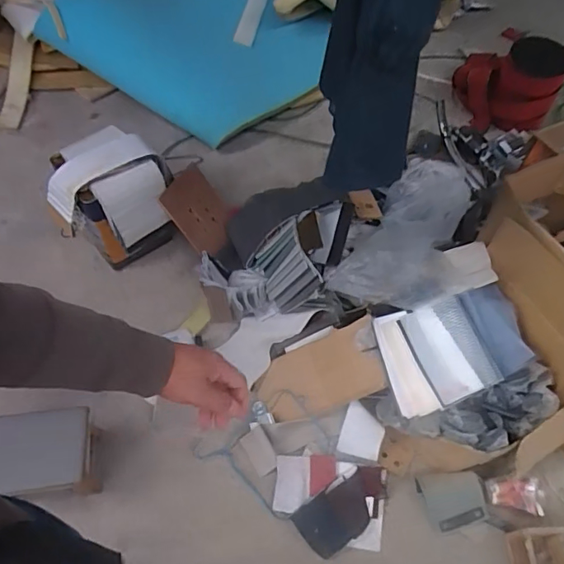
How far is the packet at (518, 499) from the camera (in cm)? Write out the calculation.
Opposite edges: (487, 495), (544, 496)
Real size: about 15.0 cm
Size in pixels = sqrt((544 - 487)^2 + (496 - 495)^2) = 57 px
Focal length: about 510 px
Depth = focal length * real size / size in pixels = 510 * 15.0 / 57 = 134.2 cm
